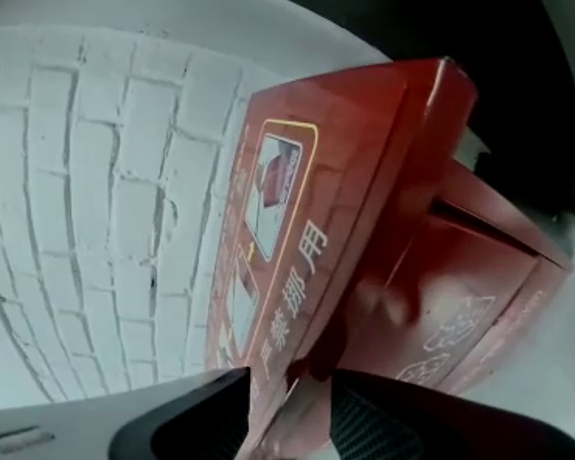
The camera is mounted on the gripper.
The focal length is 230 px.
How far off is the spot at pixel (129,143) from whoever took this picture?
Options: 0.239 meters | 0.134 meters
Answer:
0.239 meters
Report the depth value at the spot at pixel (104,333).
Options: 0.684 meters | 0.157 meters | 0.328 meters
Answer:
0.328 meters
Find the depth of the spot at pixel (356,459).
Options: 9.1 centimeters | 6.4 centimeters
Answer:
6.4 centimeters
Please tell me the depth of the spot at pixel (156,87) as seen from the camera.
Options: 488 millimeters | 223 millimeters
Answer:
223 millimeters
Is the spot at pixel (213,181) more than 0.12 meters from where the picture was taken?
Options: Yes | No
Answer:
Yes
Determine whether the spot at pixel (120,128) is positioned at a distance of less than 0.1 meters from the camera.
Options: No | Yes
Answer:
No
